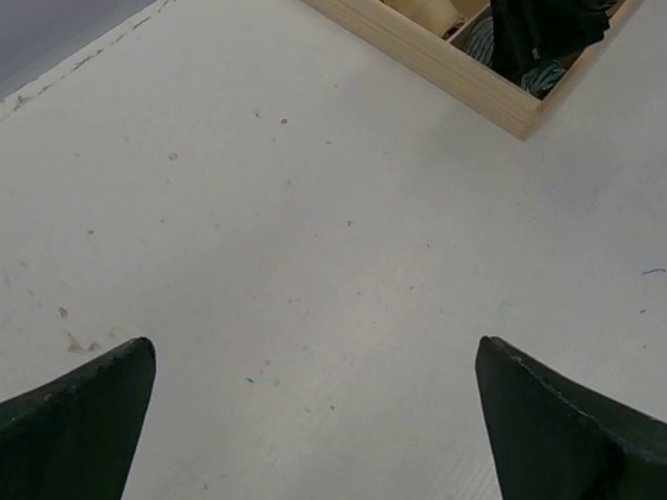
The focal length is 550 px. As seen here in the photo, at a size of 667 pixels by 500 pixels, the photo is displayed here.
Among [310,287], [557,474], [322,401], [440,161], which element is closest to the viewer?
[557,474]

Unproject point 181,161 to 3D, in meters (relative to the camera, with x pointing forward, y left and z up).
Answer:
(0.491, 0.135, 0.078)

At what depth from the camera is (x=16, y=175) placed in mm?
469

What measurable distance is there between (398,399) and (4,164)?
1.266ft

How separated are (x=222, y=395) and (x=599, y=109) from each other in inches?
18.79

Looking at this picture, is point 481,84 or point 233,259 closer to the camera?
point 233,259

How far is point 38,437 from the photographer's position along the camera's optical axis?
0.090 m

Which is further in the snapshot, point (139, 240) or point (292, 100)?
point (292, 100)

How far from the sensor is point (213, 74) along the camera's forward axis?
0.543m

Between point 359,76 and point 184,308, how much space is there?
0.297 m

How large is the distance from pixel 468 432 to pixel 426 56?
36.0 centimetres

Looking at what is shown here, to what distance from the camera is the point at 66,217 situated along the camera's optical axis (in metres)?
0.455

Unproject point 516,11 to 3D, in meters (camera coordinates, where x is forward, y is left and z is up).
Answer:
(0.473, -0.160, 0.208)

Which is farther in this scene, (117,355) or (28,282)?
(28,282)

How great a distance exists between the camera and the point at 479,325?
0.443 meters

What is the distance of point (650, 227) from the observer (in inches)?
19.94

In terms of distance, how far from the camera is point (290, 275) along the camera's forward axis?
448mm

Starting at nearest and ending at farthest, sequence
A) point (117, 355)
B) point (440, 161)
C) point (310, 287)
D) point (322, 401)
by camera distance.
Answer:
point (117, 355) < point (322, 401) < point (310, 287) < point (440, 161)

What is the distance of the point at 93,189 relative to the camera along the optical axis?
18.47 inches

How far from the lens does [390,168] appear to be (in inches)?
20.03

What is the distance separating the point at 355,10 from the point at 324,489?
0.456m

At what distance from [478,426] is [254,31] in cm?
44.3

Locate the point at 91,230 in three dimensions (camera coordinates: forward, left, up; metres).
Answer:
(0.451, 0.198, 0.016)
